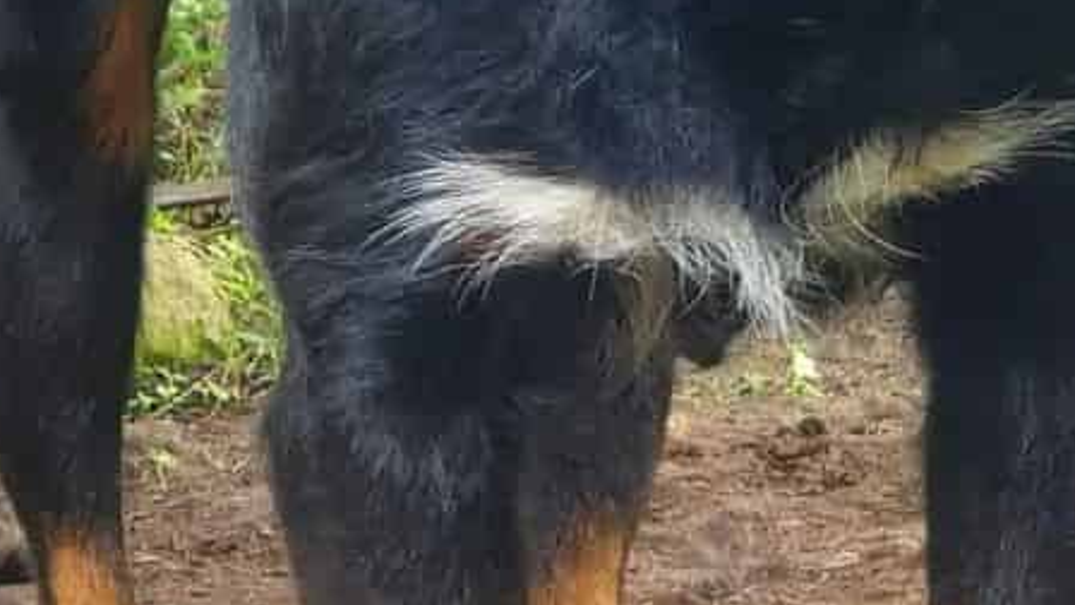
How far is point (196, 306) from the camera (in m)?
6.059
